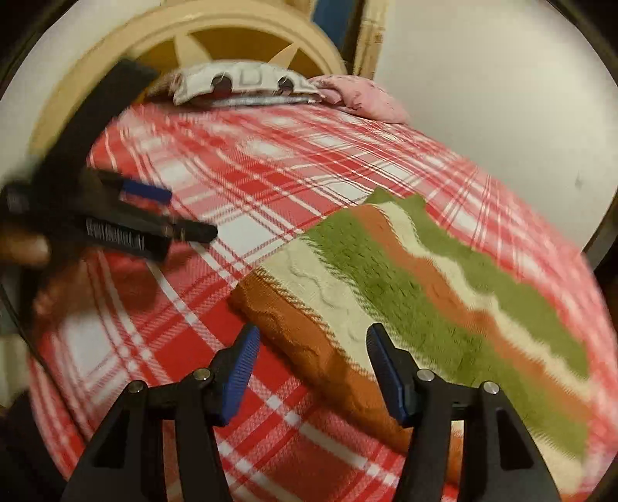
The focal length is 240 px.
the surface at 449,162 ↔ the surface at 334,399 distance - 87.1 centimetres
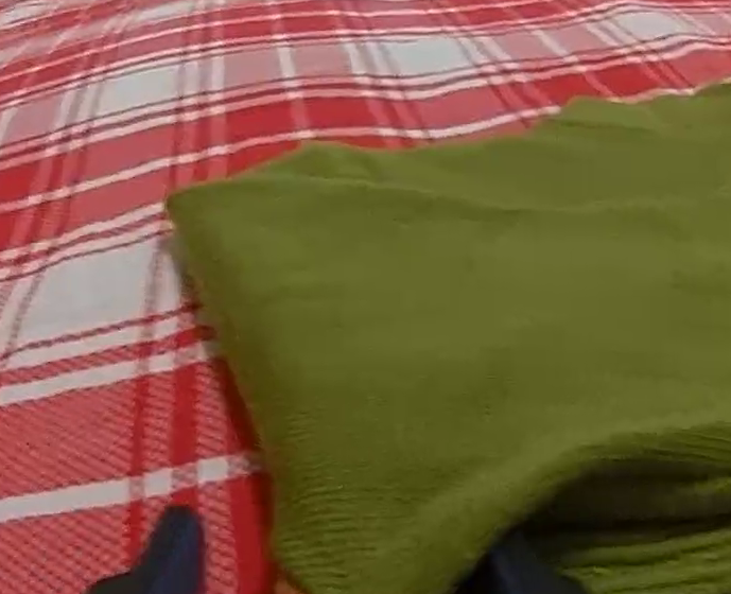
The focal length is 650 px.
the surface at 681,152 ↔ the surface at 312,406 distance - 20.4 centimetres
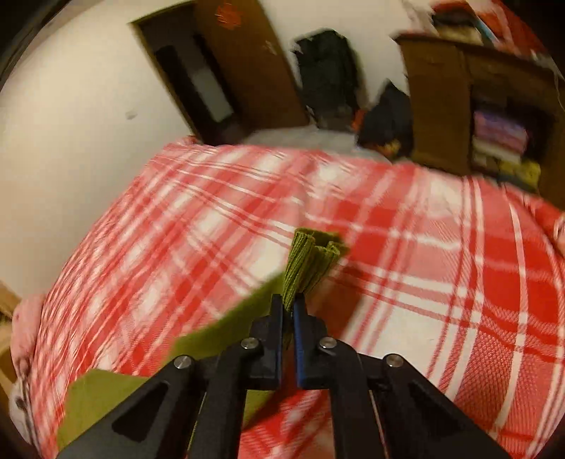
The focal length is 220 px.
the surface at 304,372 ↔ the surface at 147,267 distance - 38.9 centimetres
